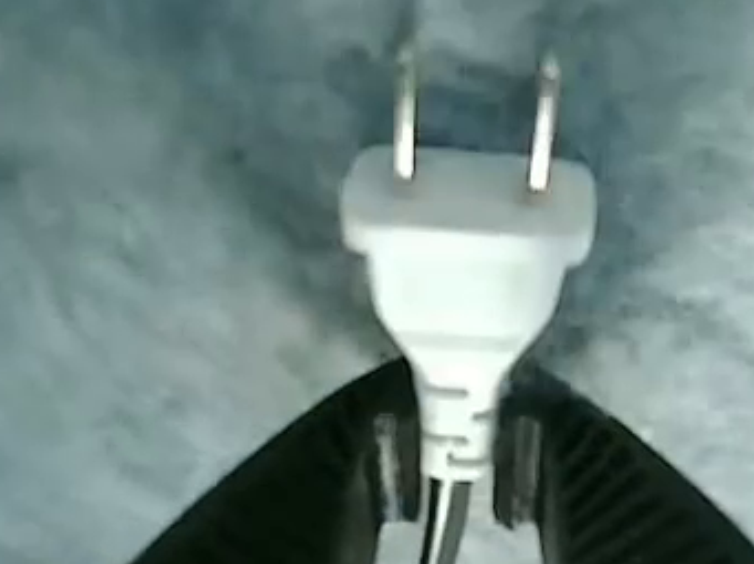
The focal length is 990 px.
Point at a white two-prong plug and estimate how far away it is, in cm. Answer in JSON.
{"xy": [472, 237], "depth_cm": 9.6}
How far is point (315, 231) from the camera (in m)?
0.117
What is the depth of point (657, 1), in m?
0.093
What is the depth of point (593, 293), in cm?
11.9
